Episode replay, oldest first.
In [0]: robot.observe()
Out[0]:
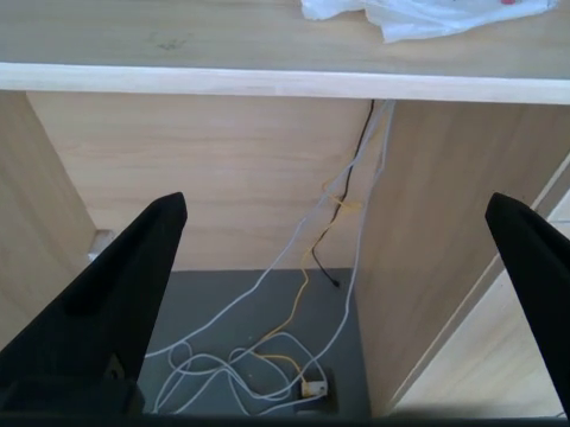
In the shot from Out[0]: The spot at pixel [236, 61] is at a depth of 256 mm.
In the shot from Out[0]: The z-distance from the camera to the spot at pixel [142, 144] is 927 mm.
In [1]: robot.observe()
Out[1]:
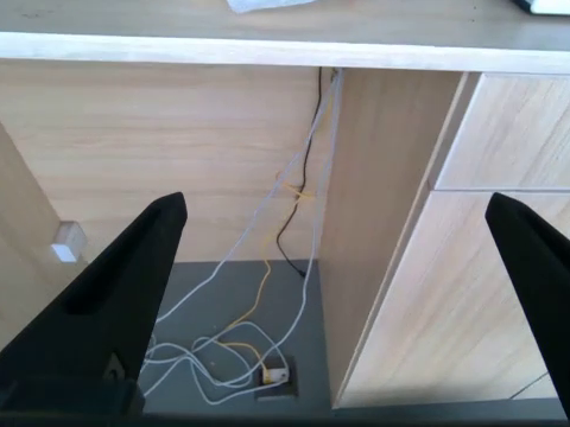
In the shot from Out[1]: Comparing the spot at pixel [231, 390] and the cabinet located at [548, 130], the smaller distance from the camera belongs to the cabinet located at [548, 130].
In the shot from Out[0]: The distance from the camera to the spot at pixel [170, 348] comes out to 1136 mm.
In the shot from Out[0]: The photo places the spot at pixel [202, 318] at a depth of 1187 mm.
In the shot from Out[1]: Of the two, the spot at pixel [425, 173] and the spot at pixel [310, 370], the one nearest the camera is the spot at pixel [425, 173].
